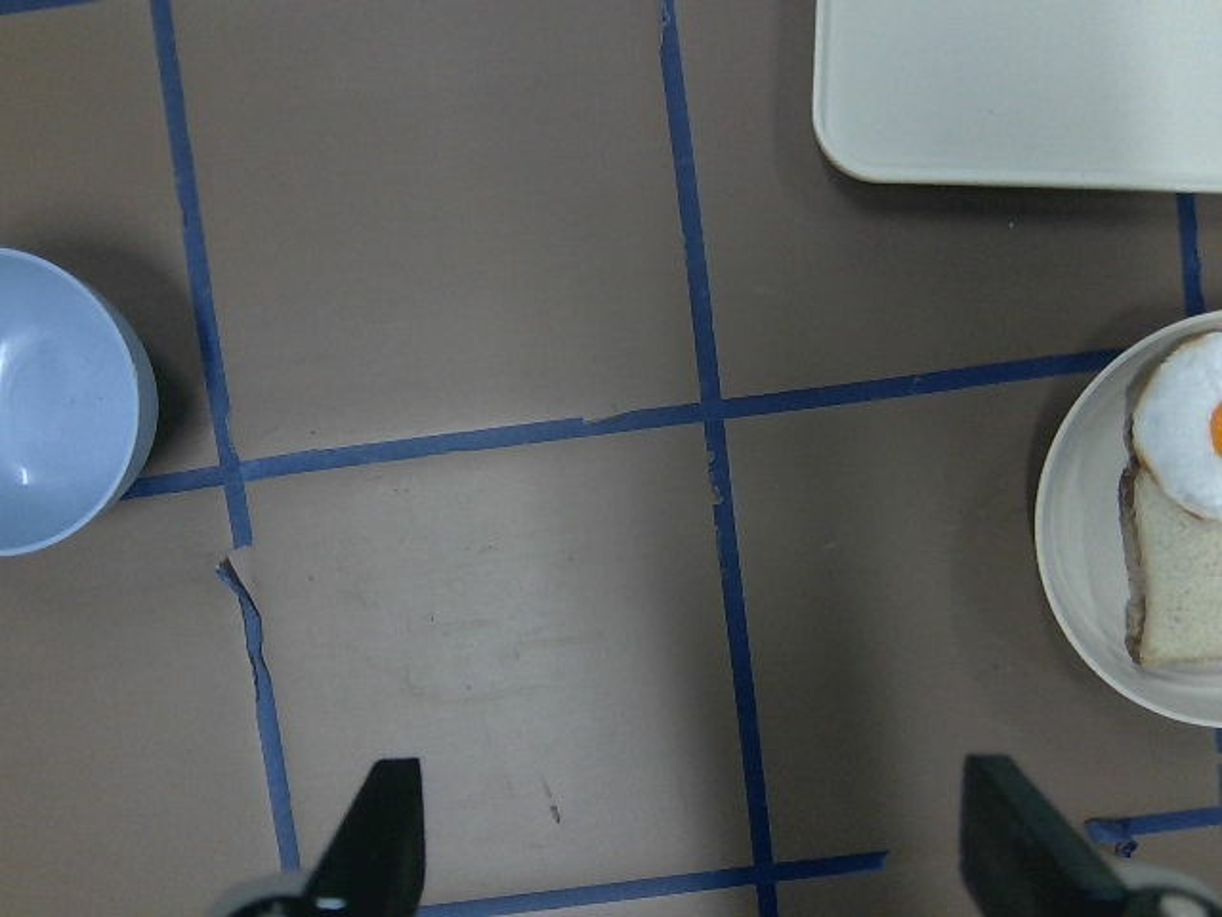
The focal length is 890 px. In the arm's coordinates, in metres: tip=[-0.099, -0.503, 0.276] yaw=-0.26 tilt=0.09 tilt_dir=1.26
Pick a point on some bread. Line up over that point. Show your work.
Bread: at (1177, 545)
Going straight down, the gripper lands at: (643, 563)
Gap right in the picture: about 0.253 m
Gap up in the picture: about 0.006 m
Picture right, in the arm's axes = (cos(yaw), sin(yaw)) = (cos(-0.26), sin(-0.26)) = (0.966, -0.257)
Picture up, in the arm's axes = (-sin(yaw), cos(yaw)) = (0.257, 0.966)
Move = gap right * picture right + gap up * picture up = 0.253 * (0.966, -0.257) + 0.006 * (0.257, 0.966) = (0.246, -0.059) m
Target = tip + move = (-0.099, -0.503) + (0.246, -0.059) = (0.147, -0.562) m
Distance to move = sqrt(0.246^2 + (-0.059)^2) = 0.253 m
Lined up before moving (within 0.02 m)? 0.253 >= 0.02, so no
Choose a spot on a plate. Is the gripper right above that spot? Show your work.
Plate: at (1079, 549)
Going straight down, the gripper lands at: (643, 563)
Gap right in the picture: about 0.213 m
Gap up in the picture: about 0.004 m
Picture right, in the arm's axes = (cos(yaw), sin(yaw)) = (cos(-0.26), sin(-0.26)) = (0.966, -0.257)
Picture up, in the arm's axes = (-sin(yaw), cos(yaw)) = (0.257, 0.966)
Move = gap right * picture right + gap up * picture up = 0.213 * (0.966, -0.257) + 0.004 * (0.257, 0.966) = (0.207, -0.051) m
Target = tip + move = (-0.099, -0.503) + (0.207, -0.051) = (0.108, -0.554) m
Distance to move = sqrt(0.207^2 + (-0.051)^2) = 0.213 m
Lined up (within 0.02 m)? 0.213 >= 0.02, so no
